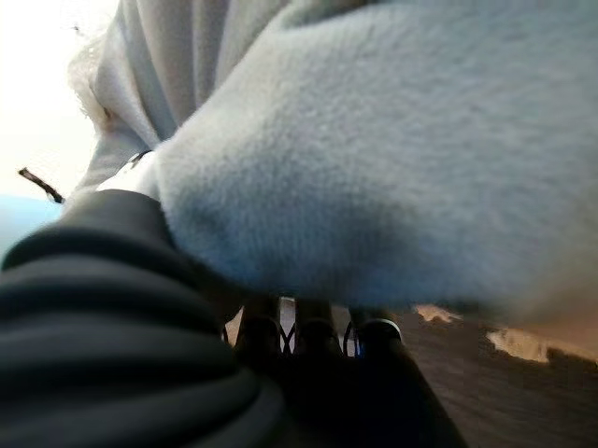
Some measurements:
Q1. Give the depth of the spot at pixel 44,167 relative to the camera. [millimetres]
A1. 1393

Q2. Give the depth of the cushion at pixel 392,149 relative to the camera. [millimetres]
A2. 50

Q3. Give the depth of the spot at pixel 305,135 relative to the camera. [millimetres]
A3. 53

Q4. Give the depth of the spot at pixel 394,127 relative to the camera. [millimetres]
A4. 50

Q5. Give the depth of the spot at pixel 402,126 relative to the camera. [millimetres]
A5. 50

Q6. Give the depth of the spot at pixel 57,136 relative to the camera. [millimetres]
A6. 1443

